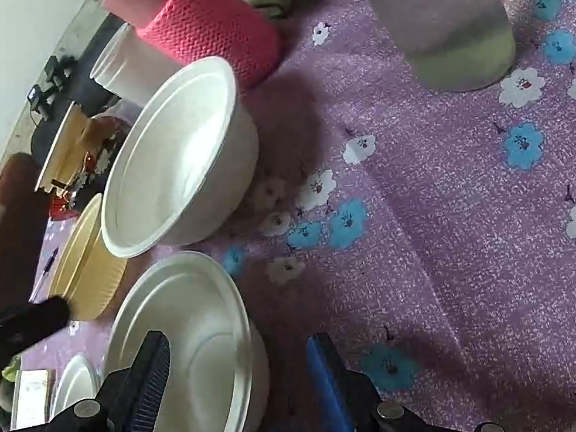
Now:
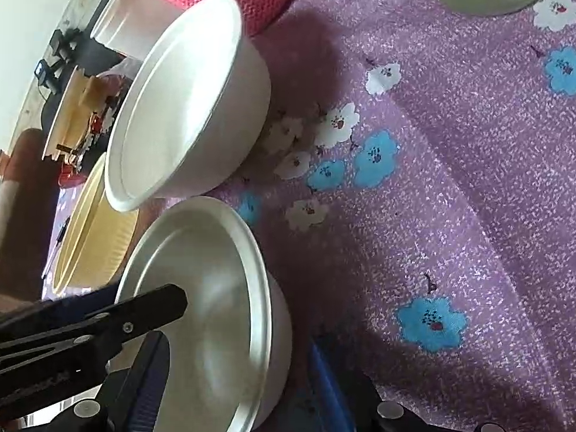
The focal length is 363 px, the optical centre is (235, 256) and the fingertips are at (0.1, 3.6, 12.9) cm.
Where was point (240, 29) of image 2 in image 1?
[234, 95]
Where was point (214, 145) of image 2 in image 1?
[204, 200]
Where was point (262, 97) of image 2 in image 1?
[251, 156]
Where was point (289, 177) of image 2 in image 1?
[270, 235]
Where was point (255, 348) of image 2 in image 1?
[238, 382]
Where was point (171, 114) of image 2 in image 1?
[166, 165]
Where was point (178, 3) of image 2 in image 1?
[177, 58]
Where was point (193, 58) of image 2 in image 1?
[189, 116]
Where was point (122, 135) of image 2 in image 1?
[118, 181]
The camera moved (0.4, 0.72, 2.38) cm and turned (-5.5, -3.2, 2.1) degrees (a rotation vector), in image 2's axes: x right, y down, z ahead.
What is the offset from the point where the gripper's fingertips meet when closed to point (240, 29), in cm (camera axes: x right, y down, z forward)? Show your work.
Same point in image 1: (234, 95)
Lens distortion: too large to triangulate
Depth ≈ 15.6 cm
Right of the camera ≈ 0.2 cm
Down from the camera ≈ -11.3 cm
Offset = (right, down, depth) - fingertips = (0.2, -11.3, 15.6) - (0.1, 3.6, 12.9) = (0.1, -14.9, 2.7) cm
Would the fingertips close on that exact spot? no
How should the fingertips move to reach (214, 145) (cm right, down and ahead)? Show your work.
Same point in image 1: (204, 200)
Lens distortion: too large to triangulate
Depth ≈ 16.9 cm
Right of the camera = (x - centre x) · depth / focal length = (214 - 235) · 16.9 / 363 = -1.0 cm
Down from the camera = (y - centre y) · depth / focal length = (145 - 256) · 16.9 / 363 = -5.2 cm
Offset = (right, down, depth) - fingertips = (-1.0, -5.2, 16.9) - (0.1, 3.6, 12.9) = (-1.1, -8.8, 4.0) cm
Would the fingertips close on that exact spot? no
